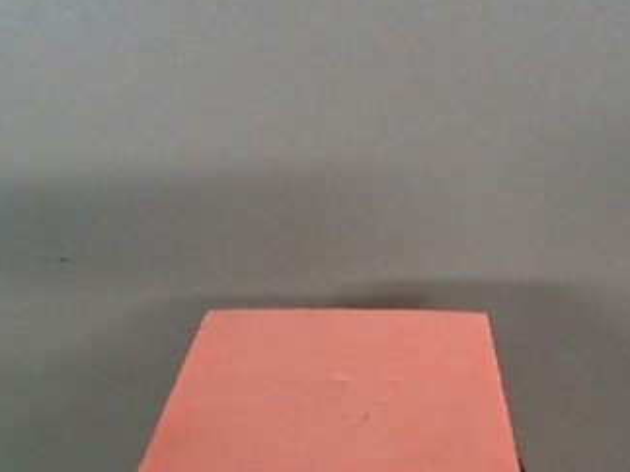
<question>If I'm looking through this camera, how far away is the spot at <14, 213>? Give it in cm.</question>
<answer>That's 22.0 cm.</answer>
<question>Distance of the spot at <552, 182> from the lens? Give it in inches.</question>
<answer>Depth: 7.7 in.</answer>
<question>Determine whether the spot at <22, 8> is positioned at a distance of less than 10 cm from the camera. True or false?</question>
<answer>false</answer>
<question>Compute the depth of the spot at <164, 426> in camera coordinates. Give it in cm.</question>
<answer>It's roughly 13.9 cm from the lens.</answer>
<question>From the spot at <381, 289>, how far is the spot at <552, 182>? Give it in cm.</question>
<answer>Looks like 5.5 cm.</answer>
